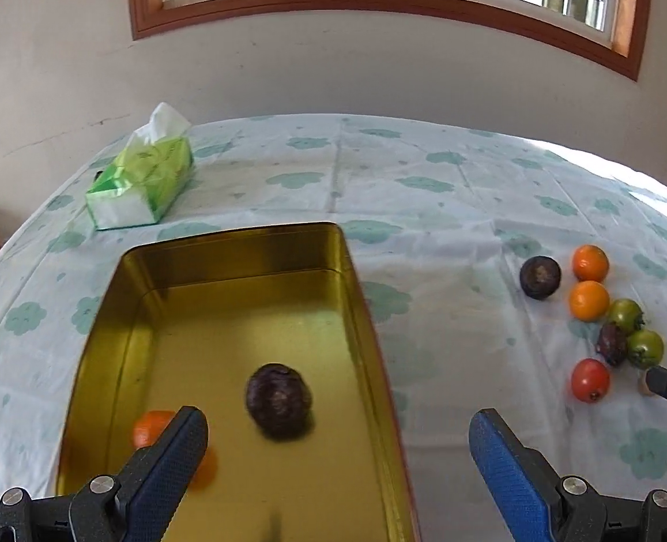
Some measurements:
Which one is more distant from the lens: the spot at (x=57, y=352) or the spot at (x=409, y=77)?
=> the spot at (x=409, y=77)
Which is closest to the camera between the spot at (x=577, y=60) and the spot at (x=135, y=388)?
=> the spot at (x=135, y=388)
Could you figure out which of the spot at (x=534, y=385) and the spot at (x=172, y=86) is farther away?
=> the spot at (x=172, y=86)
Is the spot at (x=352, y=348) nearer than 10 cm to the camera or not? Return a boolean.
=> false
